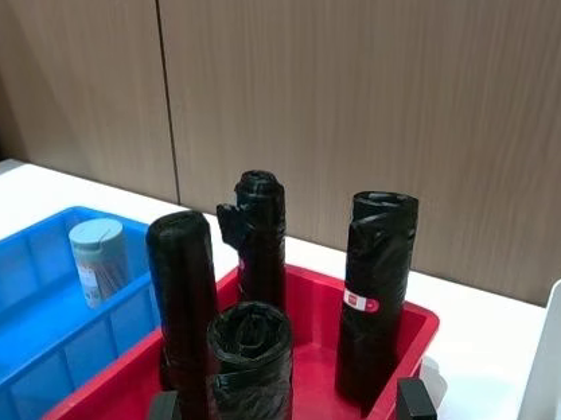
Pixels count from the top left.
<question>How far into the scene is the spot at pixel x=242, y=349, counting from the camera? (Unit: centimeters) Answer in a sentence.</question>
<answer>In this image, the depth of the spot at pixel x=242, y=349 is roughly 23.4 centimeters.</answer>
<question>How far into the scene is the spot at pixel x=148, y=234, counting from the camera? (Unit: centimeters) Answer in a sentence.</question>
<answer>The distance between the lens and the spot at pixel x=148, y=234 is 33.1 centimeters.</answer>
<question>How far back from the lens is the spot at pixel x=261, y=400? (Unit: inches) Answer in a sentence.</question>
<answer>Measured from the camera, the spot at pixel x=261, y=400 is 9.0 inches away.</answer>
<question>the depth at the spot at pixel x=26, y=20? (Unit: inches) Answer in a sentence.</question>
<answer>The range from the camera to the spot at pixel x=26, y=20 is 29.3 inches.</answer>
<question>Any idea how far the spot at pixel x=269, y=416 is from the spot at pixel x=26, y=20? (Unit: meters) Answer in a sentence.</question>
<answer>In the real scene, the spot at pixel x=269, y=416 and the spot at pixel x=26, y=20 are separated by 0.713 meters, point to point.</answer>
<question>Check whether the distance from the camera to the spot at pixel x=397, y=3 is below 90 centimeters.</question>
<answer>Yes.</answer>
